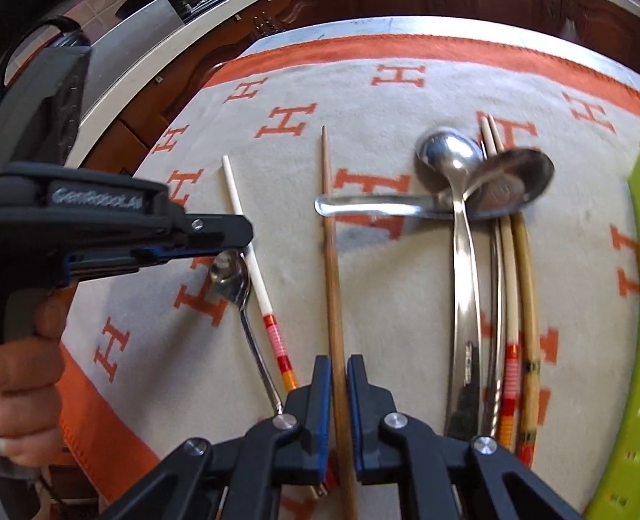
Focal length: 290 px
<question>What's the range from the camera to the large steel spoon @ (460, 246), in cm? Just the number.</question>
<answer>12.7</answer>
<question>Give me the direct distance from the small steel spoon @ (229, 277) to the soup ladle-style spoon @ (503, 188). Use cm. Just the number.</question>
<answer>15.6</answer>
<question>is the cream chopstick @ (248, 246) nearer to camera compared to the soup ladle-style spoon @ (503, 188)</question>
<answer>nope</answer>
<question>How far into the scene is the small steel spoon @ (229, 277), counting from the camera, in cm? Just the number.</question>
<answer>16.2</answer>
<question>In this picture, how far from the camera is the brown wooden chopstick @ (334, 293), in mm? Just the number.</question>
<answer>141</answer>
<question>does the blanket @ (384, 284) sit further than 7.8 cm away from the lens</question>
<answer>yep</answer>
